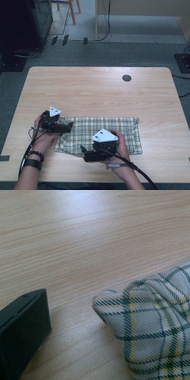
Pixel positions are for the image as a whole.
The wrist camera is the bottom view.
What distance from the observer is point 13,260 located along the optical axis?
12.3 centimetres

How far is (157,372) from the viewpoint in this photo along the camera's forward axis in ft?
0.24

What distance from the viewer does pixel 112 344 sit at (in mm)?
92

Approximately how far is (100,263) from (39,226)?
5.9 cm

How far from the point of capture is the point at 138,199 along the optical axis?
0.15m

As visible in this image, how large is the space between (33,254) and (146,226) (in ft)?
0.28

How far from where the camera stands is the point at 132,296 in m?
0.07

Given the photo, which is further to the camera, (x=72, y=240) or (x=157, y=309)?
(x=72, y=240)

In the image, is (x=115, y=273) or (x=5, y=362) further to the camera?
(x=115, y=273)

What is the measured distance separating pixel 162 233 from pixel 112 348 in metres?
0.09

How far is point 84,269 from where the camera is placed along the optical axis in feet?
0.38

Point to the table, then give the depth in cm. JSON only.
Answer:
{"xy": [67, 237], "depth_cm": 13.0}

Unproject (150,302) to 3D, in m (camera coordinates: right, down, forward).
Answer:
(0.024, 0.008, 0.072)

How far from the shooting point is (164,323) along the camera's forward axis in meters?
0.07

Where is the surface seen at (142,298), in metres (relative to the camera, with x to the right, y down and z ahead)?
(0.020, 0.006, 0.071)

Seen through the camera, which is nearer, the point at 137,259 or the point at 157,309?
the point at 157,309

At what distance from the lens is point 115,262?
0.12 m

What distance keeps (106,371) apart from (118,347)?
1.3 centimetres
